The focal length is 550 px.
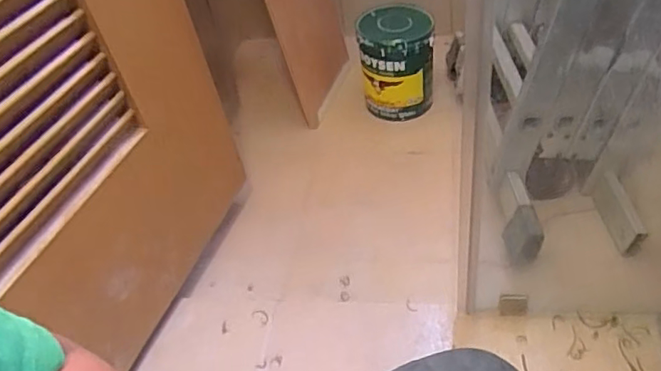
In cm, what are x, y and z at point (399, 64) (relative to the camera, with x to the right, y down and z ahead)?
(15.1, -25.9, 118.5)

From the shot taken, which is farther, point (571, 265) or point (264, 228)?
point (264, 228)

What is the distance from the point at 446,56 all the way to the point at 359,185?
16.31 inches

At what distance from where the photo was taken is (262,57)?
156.5 cm

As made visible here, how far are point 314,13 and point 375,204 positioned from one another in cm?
56.3

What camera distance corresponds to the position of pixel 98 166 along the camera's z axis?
79.5 cm

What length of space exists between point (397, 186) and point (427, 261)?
236 millimetres

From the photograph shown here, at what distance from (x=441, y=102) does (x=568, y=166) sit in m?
0.377

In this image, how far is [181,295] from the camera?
1.003m

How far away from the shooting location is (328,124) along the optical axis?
1.330 metres

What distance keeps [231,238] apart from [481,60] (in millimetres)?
695

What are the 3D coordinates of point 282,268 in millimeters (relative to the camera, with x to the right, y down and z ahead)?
(-87, 155, 1042)

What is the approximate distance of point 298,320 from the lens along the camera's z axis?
926mm

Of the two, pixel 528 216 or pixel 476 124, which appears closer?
pixel 476 124

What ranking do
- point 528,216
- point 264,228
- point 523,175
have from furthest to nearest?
point 264,228 > point 523,175 > point 528,216

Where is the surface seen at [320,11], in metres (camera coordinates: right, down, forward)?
(-0.020, -0.437, 1.415)

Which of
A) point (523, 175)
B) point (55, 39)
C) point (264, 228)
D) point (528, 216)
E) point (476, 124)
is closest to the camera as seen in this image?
point (476, 124)

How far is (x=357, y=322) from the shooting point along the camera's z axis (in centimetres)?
91.5

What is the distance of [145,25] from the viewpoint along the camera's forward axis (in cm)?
88.3

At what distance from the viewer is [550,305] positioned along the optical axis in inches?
33.72

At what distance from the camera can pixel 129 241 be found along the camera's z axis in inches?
33.75

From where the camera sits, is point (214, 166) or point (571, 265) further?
point (214, 166)

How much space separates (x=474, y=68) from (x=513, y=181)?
472 millimetres
